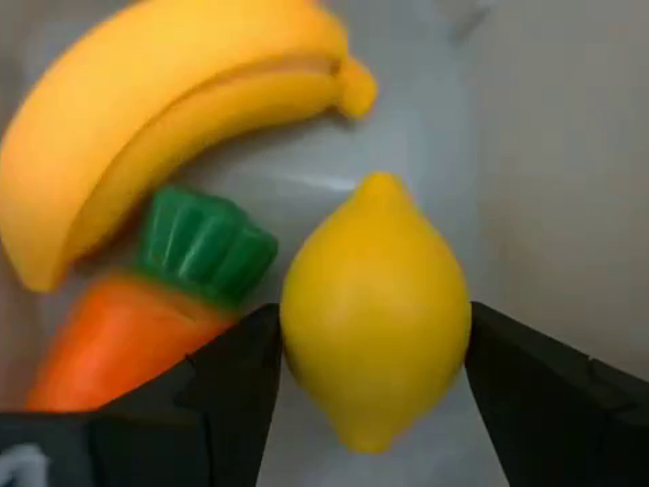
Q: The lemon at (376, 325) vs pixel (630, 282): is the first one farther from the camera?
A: No.
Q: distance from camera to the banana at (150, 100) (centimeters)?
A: Roughly 9.0 centimeters.
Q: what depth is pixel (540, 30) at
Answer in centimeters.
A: Roughly 13.6 centimeters.
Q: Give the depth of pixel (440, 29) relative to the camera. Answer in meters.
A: Roughly 0.132 meters.
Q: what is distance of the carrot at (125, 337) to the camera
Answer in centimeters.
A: Roughly 8.8 centimeters.
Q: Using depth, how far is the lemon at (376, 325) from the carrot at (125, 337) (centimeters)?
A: Roughly 5.1 centimeters.
